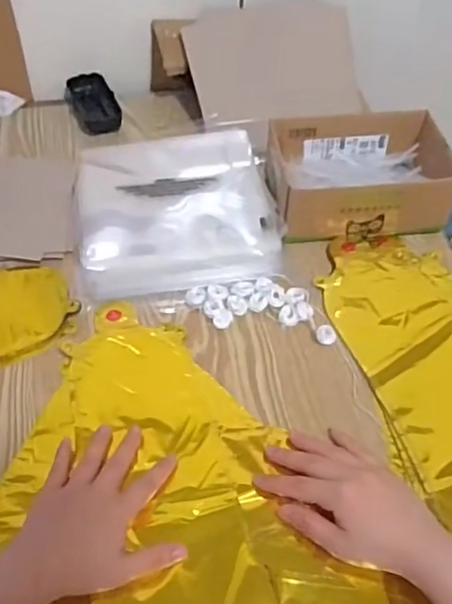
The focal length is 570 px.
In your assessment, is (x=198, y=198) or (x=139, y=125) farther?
(x=139, y=125)

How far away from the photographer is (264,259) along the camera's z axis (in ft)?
2.024

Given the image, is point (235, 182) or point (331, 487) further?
point (235, 182)

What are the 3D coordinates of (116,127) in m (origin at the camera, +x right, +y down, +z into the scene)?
(-0.146, -0.222, 0.780)

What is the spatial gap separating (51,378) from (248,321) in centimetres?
20.0

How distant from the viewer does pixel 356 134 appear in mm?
712

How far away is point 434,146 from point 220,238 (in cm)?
26.5

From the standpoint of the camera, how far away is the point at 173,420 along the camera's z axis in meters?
0.490

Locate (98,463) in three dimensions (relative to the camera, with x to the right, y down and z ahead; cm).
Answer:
(-10.7, 13.4, 45.2)

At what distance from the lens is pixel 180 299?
0.592 m

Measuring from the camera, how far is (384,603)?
0.392 meters

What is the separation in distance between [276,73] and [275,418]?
63.2cm

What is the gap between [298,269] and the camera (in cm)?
62.5

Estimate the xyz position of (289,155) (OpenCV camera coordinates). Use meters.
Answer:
(0.071, -0.163, 0.694)

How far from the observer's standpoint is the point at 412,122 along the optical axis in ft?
2.310

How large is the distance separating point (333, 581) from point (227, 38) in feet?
2.602

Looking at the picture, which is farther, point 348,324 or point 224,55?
point 224,55

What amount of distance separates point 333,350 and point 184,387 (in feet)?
0.490

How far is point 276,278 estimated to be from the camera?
603 mm

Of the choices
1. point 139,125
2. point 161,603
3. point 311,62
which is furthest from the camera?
point 311,62

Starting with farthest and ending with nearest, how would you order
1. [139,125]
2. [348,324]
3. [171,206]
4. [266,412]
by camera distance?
[139,125] → [171,206] → [348,324] → [266,412]

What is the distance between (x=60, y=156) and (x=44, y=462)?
1.376ft

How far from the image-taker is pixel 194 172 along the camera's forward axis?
0.705 meters
